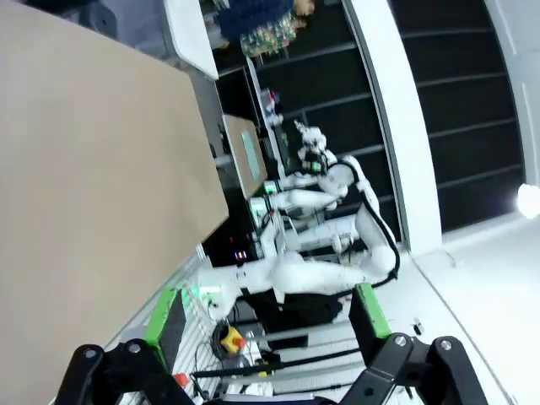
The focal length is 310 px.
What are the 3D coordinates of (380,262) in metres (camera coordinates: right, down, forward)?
(0.364, 0.180, 0.942)

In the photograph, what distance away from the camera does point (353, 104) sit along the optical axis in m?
4.138

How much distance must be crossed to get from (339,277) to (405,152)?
361.6 cm

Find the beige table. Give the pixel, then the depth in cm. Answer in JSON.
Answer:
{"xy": [84, 169], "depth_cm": 46.7}

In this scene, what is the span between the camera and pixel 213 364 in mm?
1039

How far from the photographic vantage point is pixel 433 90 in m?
3.710

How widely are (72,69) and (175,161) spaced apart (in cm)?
42.2

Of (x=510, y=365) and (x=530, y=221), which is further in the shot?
(x=530, y=221)

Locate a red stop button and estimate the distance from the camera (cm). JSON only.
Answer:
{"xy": [228, 339], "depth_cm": 112.8}

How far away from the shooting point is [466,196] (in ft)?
13.228

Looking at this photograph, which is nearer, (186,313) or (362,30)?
(186,313)

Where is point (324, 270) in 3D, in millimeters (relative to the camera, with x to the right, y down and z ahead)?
(185, 212, 1004)

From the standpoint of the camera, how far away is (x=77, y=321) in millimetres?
369

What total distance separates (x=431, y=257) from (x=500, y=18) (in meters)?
3.837

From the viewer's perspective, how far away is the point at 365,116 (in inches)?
164.14

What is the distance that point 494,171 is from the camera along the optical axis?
385.0cm

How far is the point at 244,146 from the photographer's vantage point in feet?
7.531

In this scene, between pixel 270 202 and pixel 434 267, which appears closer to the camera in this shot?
pixel 270 202

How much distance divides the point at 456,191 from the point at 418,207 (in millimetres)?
662
